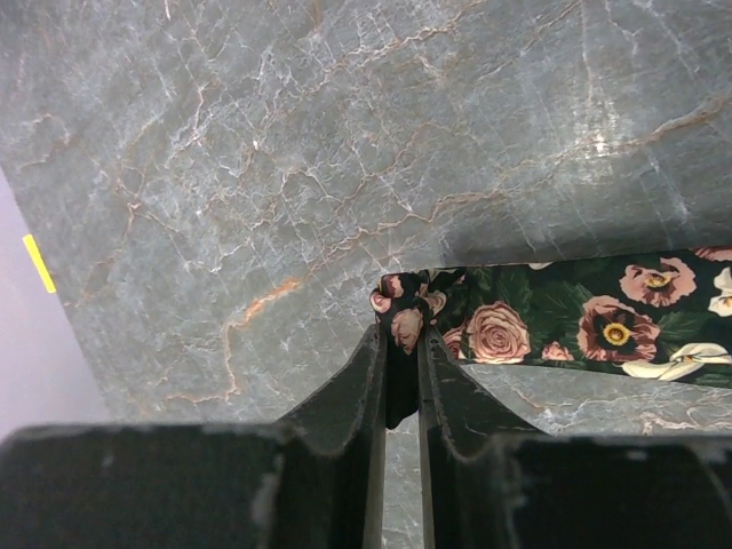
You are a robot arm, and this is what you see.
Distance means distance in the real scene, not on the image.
Q: distance between the spot at pixel (18, 391) and the spot at pixel (596, 297)? A rough figure will do. Spell it out.

Fifty-two centimetres.

Q: distance between the spot at pixel (651, 216) and the spot at pixel (511, 307)? A rough figure will do. Spell it out.

Five centimetres.

Q: distance between the spot at pixel (122, 192) and the spot at pixel (279, 355)? A rough figure will do. Spell it out.

Fourteen centimetres.

How do the spot at pixel (651, 216) and the spot at pixel (122, 192) compare, which is closer to the camera?

The spot at pixel (651, 216).

Is it the spot at pixel (438, 87) or the spot at pixel (279, 355) that's farther from the camera?

The spot at pixel (279, 355).

how far away is the spot at pixel (511, 307) from the camera in this shot
A rough figure will do. Spell it out.

Sixteen centimetres.

Depth of the spot at pixel (18, 391) from the viewer? A rough figure will do. Spell it out.

Forty-eight centimetres.

